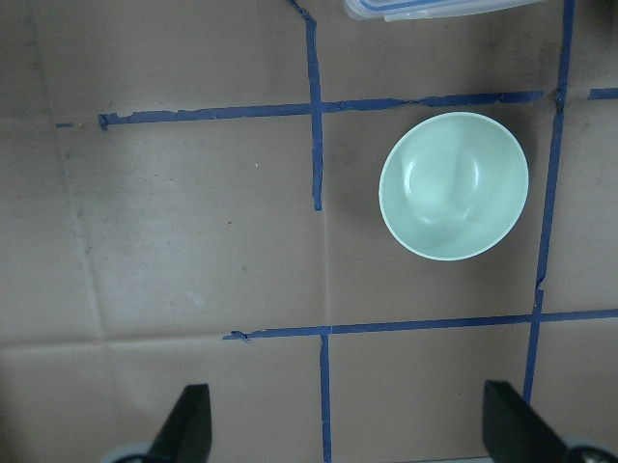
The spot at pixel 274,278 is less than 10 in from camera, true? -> No
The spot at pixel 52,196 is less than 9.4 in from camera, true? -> No
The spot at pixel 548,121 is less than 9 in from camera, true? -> No
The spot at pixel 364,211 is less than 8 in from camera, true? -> No
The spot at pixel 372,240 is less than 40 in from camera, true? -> Yes
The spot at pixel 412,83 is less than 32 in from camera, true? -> Yes
